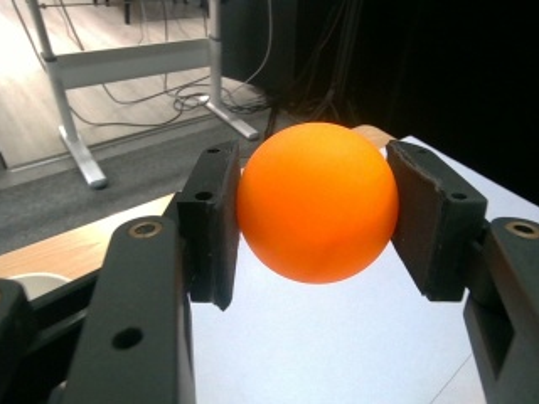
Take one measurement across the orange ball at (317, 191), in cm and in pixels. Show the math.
True size ≈ 4.5 cm
Opposite edges: (317, 123), (317, 281)
Apparent size = 281 - 123 = 158 px
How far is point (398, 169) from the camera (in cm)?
10.5
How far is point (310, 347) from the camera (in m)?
0.346
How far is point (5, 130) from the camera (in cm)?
172.2
